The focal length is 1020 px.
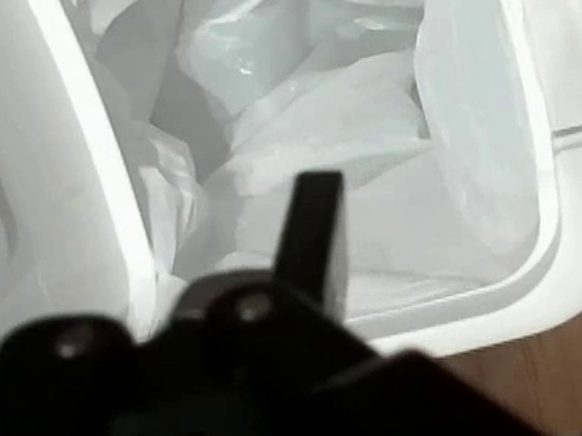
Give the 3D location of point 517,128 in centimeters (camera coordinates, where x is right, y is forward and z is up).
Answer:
(11.2, 49.2, 4.4)

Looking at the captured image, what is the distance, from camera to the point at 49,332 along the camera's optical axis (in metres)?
0.11

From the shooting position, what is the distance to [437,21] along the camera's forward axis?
1.569 feet

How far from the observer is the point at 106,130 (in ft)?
1.74

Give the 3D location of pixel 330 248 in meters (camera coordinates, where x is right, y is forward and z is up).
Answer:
(0.005, 0.135, -0.004)

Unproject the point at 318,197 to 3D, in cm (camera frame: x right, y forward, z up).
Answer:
(0.4, 14.9, 0.3)

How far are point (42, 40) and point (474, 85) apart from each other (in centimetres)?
21.5

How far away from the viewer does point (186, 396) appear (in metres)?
0.12

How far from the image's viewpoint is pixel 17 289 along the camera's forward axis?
55.5 centimetres

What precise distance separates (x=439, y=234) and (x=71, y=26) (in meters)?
0.21

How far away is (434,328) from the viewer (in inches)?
21.63

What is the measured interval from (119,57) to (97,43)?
13mm

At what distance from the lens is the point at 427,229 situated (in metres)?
0.53

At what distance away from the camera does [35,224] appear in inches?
21.64

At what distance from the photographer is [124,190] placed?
54.3 cm
